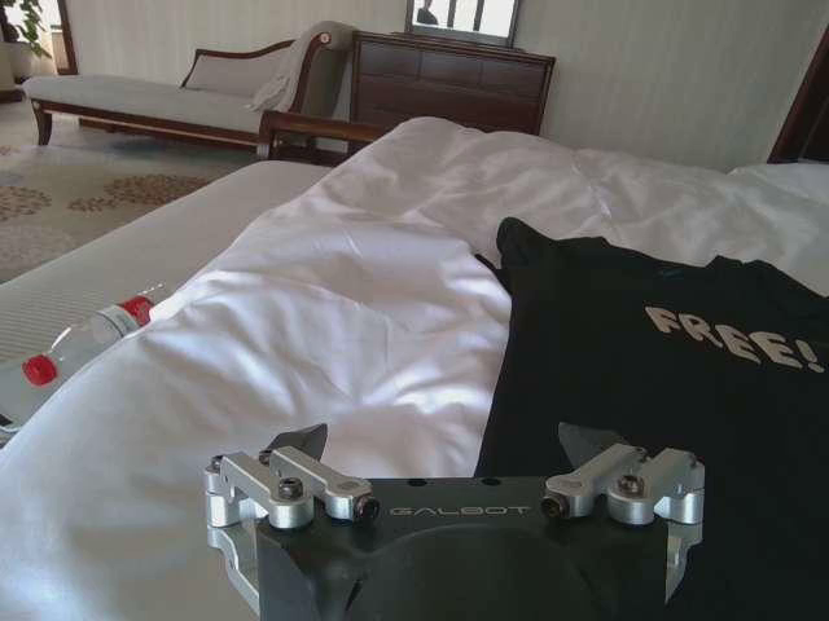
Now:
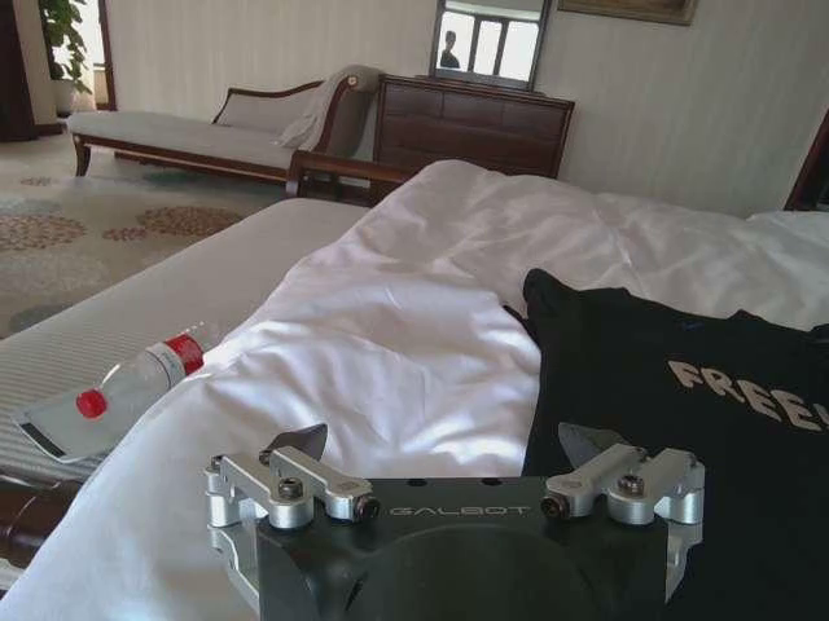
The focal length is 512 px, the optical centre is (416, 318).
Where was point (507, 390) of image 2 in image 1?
[475, 338]
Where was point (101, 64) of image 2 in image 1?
[58, 25]
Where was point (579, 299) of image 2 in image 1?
[555, 249]
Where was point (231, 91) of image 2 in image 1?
[198, 52]
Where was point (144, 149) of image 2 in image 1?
[108, 115]
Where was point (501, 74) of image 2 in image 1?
[481, 30]
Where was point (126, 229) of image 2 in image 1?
[93, 199]
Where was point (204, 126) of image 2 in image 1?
[171, 90]
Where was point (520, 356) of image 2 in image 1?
[490, 304]
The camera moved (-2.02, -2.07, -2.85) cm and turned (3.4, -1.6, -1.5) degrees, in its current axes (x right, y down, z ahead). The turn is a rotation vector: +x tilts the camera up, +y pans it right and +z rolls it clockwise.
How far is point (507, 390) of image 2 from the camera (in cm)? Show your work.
In image 1: (475, 338)
Lens distortion: small
Corrected for the turn = (475, 338) rotated by (-3.4, 1.6, 1.5) degrees = (489, 370)
Parallax in y = 370 − 390 = -20 px
Pixels from centre = 370 − 318 = 52 px
Depth = (focal length × move down − pixels from centre × move ahead) / parallax = (512 × (-2.07) − 52 × (-2.85)) / (-20) = (-1059.84 − (-148.2)) / (-20) = -911.64 / (-20) = 45.6 cm
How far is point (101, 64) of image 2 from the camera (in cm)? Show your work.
In image 1: (58, 25)
Lens distortion: small
Corrected for the turn = (58, 25) rotated by (-3.4, 1.6, 1.5) degrees = (97, 60)
Parallax in x = 97 − 101 = -4 px, too small to triangulate
Estimated depth ≈ 382.5 cm
